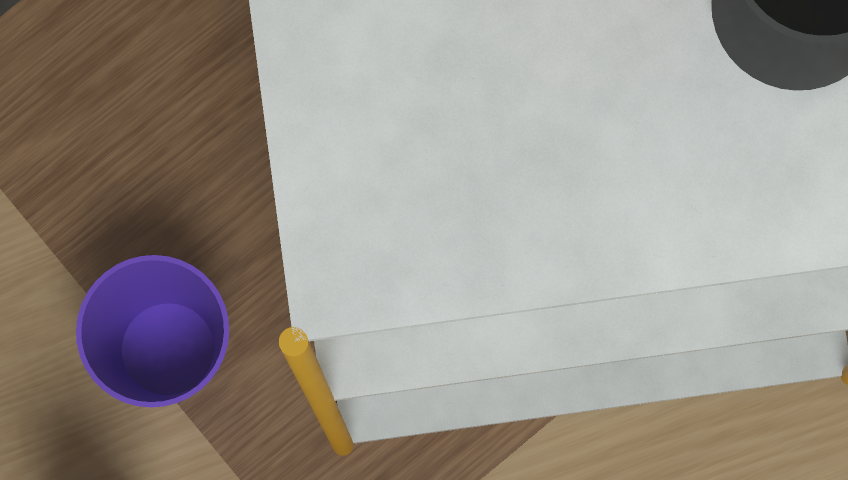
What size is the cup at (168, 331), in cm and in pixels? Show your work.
True size ≈ 8.6 cm
Opposite edges: (76, 331), (228, 331)
Size in the image = 228 - 76 = 152 px
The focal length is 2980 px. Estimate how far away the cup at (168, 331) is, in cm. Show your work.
Distance = focal length * true size / size in the image = 2980 * 8.6 / 152 = 168.6 cm
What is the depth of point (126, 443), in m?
1.772
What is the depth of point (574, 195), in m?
1.274
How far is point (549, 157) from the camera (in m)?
1.277
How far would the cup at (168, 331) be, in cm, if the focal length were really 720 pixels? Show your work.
Distance = focal length * true size / size in the image = 720 * 8.6 / 152 = 40.7 cm
